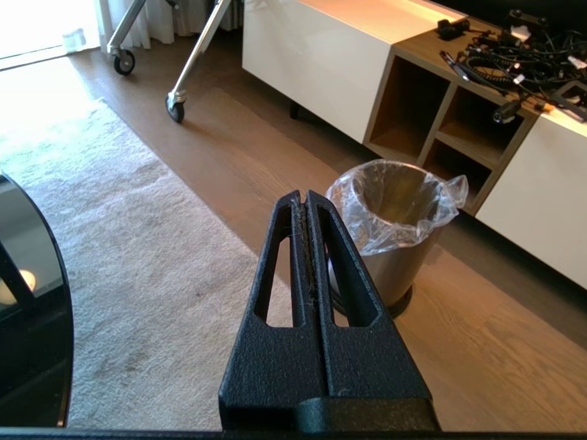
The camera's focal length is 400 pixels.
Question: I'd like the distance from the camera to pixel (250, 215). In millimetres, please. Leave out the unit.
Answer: 1127

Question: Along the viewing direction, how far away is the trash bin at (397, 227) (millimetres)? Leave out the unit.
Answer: 700

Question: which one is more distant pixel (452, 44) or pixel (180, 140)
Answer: pixel (180, 140)

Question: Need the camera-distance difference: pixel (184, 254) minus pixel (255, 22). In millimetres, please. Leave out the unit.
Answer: -384

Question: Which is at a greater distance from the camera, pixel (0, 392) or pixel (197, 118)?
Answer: pixel (197, 118)

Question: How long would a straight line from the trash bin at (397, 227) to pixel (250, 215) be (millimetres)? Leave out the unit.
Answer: 522

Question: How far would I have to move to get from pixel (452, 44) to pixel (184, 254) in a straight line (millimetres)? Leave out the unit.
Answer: 860

